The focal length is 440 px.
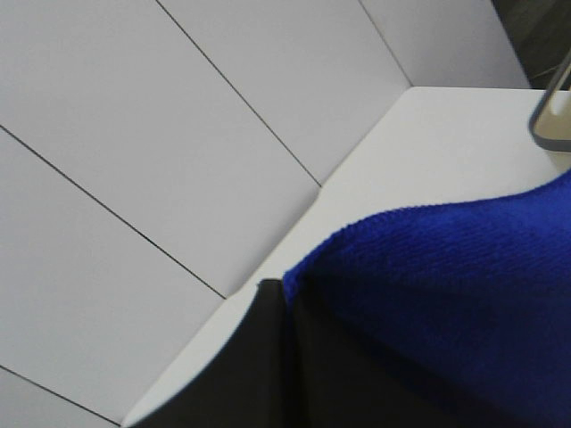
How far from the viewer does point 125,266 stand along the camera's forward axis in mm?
1012

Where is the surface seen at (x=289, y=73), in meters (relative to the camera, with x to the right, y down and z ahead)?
(0.014, -0.301, 1.095)

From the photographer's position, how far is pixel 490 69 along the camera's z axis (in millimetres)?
1410

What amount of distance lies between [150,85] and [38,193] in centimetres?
31.6

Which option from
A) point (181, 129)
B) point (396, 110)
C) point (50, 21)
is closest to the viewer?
point (50, 21)

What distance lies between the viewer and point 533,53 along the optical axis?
87.65 inches

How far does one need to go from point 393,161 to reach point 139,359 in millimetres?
785

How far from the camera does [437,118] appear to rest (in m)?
1.084

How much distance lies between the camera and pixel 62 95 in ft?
2.876

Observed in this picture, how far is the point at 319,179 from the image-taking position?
3.965ft

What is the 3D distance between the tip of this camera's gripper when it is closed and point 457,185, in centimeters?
84.8

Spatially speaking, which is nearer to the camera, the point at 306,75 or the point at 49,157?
the point at 49,157

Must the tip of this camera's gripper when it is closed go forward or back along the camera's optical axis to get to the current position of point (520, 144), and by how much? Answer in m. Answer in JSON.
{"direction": "forward", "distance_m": 0.739}

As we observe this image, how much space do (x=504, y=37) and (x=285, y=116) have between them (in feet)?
2.655

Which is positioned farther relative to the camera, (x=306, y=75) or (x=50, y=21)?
(x=306, y=75)

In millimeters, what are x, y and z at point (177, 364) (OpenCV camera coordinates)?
(-265, 422, 1102)

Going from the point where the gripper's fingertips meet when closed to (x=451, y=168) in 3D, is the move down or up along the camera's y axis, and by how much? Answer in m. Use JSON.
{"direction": "up", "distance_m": 0.088}

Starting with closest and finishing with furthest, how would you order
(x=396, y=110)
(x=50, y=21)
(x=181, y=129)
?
(x=50, y=21), (x=181, y=129), (x=396, y=110)

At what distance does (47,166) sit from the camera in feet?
2.945

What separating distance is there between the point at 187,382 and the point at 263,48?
0.805 metres

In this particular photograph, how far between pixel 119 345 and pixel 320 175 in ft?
2.158

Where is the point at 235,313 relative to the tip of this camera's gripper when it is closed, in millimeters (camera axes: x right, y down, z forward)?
(-120, 262, 967)

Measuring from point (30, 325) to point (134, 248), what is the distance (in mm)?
259

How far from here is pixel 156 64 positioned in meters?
0.947

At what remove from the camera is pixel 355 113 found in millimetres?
1209

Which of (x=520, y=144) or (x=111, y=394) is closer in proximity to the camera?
(x=520, y=144)

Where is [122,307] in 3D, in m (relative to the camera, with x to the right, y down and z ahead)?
(-0.375, 0.262, 1.032)
